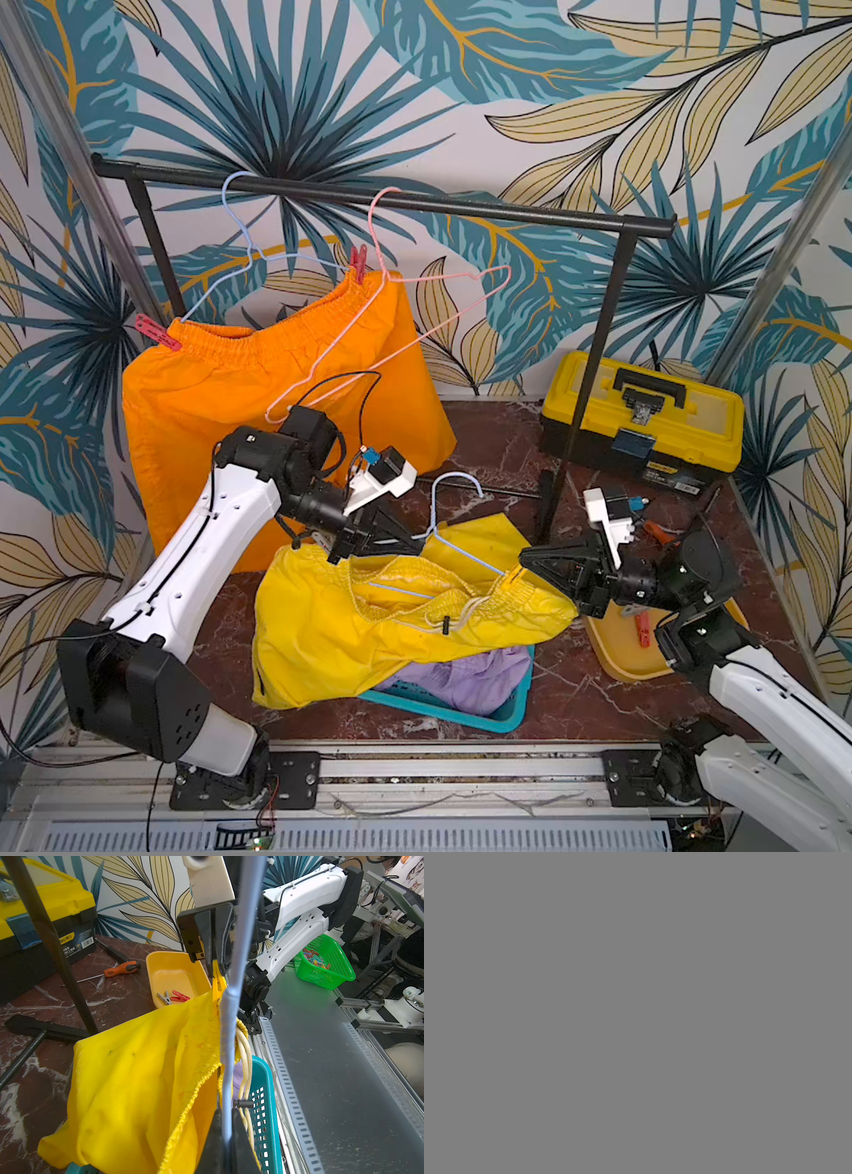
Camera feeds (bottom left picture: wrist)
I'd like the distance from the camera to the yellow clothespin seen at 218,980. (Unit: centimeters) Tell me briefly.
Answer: About 18.0 centimeters.
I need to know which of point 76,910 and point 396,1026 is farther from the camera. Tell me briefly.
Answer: I think point 396,1026.
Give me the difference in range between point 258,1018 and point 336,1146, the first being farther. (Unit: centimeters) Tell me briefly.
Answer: 19.8 centimeters more distance.
